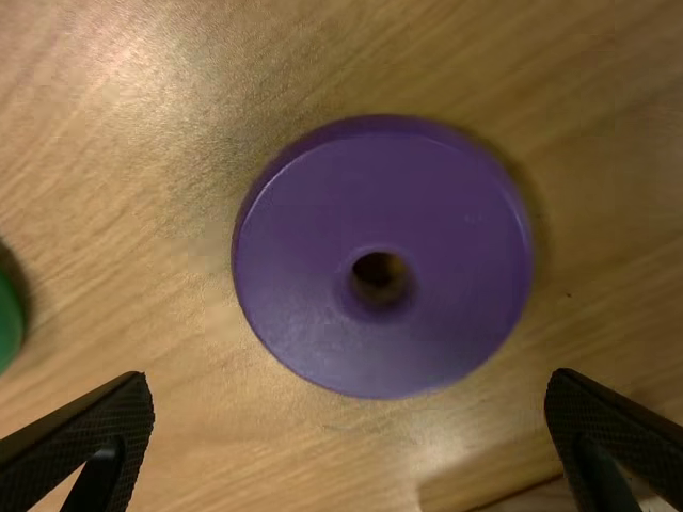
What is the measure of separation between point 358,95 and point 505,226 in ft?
0.16

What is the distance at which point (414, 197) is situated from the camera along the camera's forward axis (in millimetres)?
94

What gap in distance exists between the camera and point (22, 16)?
10.3 cm

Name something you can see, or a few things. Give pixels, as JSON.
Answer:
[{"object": "purple ring", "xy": [311, 288]}]

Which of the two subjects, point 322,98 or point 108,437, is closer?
point 108,437

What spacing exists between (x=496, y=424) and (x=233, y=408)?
91 millimetres

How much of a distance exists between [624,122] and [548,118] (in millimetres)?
19

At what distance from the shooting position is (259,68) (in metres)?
0.10

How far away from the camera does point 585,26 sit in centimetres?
9.5

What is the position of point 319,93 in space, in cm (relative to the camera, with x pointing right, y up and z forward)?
(-0.6, 4.0, 10.5)

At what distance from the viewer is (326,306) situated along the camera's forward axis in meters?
0.11

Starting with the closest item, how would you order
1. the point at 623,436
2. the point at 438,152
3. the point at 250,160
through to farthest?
the point at 623,436 → the point at 438,152 → the point at 250,160

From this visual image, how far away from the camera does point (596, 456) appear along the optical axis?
0.07m

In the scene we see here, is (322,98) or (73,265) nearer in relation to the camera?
(322,98)

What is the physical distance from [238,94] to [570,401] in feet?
0.33

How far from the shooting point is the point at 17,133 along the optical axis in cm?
11.4

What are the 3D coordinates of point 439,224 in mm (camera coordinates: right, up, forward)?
(22, 7, 96)

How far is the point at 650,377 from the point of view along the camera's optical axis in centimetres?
12.9
